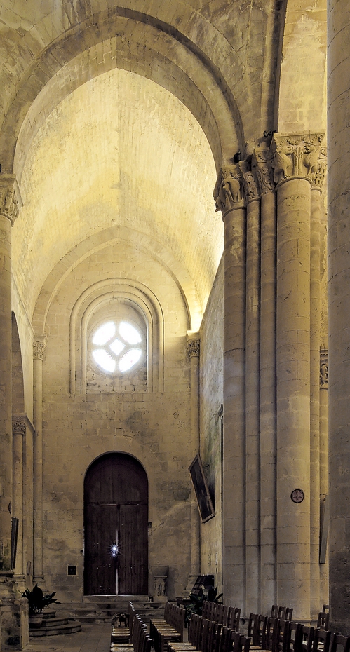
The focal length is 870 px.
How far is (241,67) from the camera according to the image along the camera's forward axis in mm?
14887

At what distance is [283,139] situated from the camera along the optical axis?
1388cm

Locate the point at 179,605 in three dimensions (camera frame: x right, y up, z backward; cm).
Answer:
(9, -587, -1835)

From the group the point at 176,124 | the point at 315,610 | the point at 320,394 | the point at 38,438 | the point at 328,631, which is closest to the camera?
the point at 328,631

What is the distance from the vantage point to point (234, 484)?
45.2ft

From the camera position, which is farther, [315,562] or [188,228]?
[188,228]

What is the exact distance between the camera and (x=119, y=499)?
25717mm

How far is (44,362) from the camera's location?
25.9 metres

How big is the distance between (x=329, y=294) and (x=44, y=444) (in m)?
18.8

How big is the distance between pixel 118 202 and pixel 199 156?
561cm

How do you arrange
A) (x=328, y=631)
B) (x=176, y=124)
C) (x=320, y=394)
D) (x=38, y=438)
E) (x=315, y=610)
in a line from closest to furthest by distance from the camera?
1. (x=328, y=631)
2. (x=315, y=610)
3. (x=320, y=394)
4. (x=176, y=124)
5. (x=38, y=438)

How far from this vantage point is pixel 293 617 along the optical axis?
12.1 meters

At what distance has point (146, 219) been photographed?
25634 mm

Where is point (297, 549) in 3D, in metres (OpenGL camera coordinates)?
(1.74, -3.16, -12.36)

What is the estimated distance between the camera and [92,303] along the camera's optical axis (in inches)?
1051

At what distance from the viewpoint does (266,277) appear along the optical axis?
13776mm

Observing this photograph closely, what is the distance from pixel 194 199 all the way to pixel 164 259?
465cm

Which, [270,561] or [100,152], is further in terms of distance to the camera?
[100,152]

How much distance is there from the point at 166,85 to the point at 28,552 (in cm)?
1337

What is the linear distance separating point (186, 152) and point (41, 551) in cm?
1174

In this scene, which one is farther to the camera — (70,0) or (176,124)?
(176,124)

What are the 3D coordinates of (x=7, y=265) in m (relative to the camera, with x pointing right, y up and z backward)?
(-2.99, 1.08, -15.48)

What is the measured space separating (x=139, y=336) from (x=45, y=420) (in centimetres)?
399
